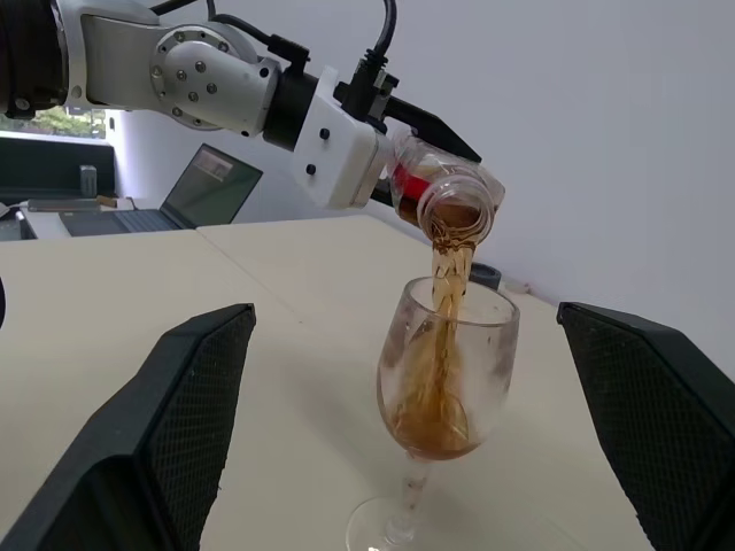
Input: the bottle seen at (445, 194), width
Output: 4.2 cm
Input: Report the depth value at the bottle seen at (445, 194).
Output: 22.1 cm
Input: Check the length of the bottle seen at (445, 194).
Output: 6.1 cm
